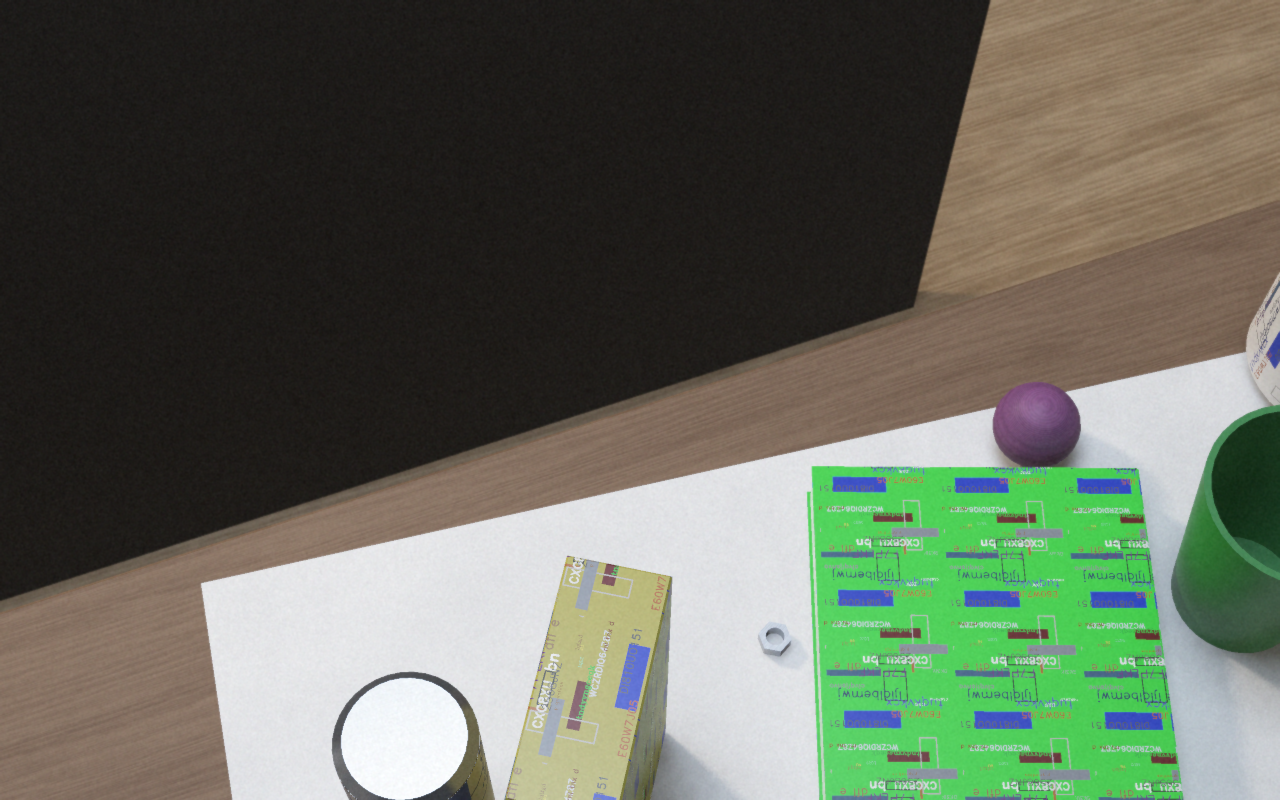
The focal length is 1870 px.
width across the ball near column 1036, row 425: 3.9 cm
